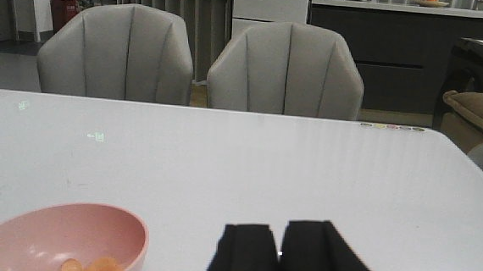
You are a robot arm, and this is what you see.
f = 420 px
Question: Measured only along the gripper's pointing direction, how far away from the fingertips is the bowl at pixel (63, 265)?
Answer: 21.0 cm

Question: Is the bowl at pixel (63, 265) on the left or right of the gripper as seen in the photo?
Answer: left

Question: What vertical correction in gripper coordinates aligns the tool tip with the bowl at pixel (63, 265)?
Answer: 16.4 cm down

